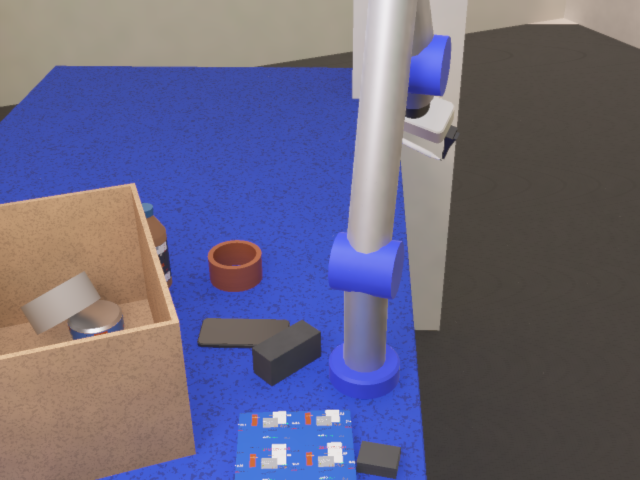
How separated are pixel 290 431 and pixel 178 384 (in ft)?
0.58

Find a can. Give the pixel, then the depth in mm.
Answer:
(96, 320), 1260 mm

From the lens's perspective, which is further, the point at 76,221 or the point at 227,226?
the point at 227,226

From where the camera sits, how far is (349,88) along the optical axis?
220.4 cm

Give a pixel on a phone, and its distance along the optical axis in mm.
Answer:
[238,332], 1278 mm

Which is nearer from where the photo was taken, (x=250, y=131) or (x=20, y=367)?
(x=20, y=367)

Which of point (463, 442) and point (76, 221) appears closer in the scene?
point (76, 221)

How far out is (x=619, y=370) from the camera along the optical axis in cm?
237.0

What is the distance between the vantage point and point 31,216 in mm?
1225

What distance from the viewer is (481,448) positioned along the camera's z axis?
2113 mm

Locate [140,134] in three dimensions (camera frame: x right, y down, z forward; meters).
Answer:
(-0.437, -0.257, 1.956)

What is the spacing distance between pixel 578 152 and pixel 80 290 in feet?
9.56

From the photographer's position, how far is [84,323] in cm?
125.4

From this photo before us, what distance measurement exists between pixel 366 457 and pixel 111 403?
32.9 cm

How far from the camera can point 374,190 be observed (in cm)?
103.4

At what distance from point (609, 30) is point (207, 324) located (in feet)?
14.73

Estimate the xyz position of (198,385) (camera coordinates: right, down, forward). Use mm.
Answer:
(-179, 215, 1186)

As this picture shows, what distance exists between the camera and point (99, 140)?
192.8cm

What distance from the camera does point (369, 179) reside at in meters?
1.03
